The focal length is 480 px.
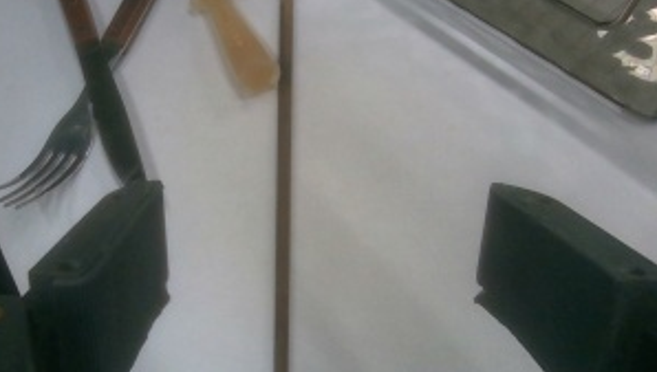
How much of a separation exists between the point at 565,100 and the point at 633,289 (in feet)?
0.564

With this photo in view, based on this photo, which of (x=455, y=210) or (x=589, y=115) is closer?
(x=455, y=210)

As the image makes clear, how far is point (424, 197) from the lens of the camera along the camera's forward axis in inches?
7.88

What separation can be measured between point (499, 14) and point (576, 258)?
0.185 metres

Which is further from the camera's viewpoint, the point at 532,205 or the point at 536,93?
the point at 536,93

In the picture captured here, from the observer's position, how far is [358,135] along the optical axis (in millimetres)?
216

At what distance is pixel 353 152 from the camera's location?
0.212 meters

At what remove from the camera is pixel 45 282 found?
0.062m

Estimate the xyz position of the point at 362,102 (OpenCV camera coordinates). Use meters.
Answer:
(0.015, -0.039, 0.225)

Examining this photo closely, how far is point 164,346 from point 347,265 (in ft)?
0.245

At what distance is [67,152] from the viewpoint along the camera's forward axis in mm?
213

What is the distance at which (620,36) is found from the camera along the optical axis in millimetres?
196

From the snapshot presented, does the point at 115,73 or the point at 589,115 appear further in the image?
the point at 115,73

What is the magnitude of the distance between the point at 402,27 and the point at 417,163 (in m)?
0.082

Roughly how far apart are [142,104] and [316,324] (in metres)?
0.136

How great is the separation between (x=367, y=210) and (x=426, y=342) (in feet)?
0.180

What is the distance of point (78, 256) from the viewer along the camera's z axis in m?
0.068

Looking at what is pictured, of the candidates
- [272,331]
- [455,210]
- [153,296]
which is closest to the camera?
[153,296]

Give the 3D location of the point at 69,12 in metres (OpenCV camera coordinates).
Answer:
(-0.146, -0.098, 0.254)

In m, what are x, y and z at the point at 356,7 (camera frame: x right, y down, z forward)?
(0.014, -0.095, 0.256)

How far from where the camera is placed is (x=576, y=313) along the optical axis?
0.260ft

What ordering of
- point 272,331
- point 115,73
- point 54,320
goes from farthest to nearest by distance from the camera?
point 115,73, point 272,331, point 54,320

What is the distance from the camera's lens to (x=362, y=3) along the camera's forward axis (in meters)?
0.257
